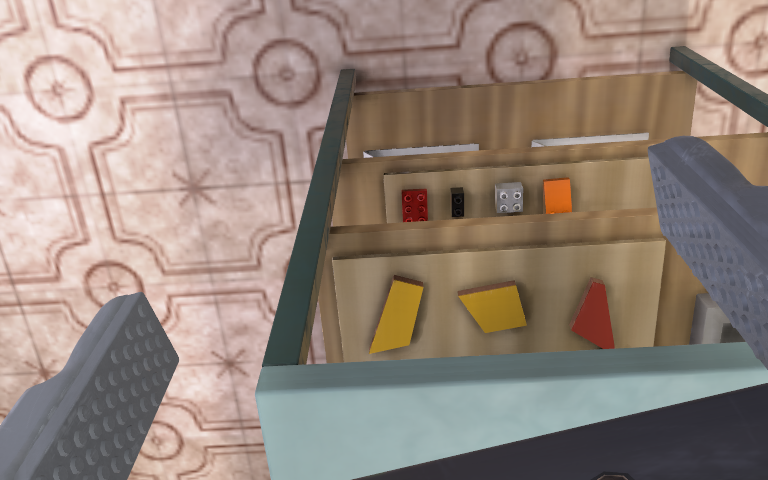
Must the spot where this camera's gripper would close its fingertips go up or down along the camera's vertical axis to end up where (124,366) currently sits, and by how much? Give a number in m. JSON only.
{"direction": "down", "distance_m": 0.021}

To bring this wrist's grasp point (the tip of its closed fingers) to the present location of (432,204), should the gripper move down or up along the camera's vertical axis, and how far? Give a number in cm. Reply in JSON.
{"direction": "up", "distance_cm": 4.9}

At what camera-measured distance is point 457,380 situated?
45.5cm

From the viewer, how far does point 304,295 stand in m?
0.562

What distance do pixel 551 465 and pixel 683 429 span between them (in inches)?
0.46

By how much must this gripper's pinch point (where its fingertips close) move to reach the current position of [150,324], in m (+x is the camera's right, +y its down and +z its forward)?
(-0.054, 0.014, 0.001)

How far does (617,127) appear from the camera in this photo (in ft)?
3.882

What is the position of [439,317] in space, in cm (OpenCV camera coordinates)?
(5.8, 8.1, 74.7)

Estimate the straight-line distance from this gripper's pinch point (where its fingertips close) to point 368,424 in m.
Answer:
0.333

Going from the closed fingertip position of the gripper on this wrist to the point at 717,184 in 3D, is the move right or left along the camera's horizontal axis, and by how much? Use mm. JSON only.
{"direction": "right", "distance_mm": 54}

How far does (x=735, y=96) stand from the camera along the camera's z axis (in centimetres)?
97.5

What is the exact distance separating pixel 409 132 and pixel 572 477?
1148 mm

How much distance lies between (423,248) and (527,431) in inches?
11.06

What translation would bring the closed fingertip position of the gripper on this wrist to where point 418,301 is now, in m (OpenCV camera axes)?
(0.032, 0.058, 0.569)

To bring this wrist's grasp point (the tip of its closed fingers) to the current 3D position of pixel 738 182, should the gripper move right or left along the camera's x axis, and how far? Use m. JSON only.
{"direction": "right", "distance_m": 0.057}

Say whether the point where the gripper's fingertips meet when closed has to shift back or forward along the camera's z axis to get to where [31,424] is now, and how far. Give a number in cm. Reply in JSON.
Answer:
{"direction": "back", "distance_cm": 3.4}

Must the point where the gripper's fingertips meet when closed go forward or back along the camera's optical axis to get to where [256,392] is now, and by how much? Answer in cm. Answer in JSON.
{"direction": "forward", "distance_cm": 30.3}

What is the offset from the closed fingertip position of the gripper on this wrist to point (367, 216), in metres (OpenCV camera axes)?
(-0.024, -0.035, 0.763)

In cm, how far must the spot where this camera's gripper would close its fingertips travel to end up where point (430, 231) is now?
55.6

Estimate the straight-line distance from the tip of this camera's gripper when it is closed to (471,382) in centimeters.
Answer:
31.4
